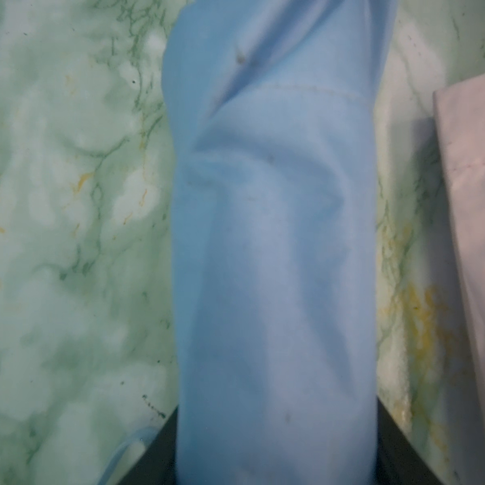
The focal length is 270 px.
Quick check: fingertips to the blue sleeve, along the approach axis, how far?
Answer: 0.010 meters
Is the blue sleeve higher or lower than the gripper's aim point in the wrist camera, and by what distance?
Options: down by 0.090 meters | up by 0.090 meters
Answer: up by 0.090 meters
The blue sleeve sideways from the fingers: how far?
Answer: left by 0.001 meters
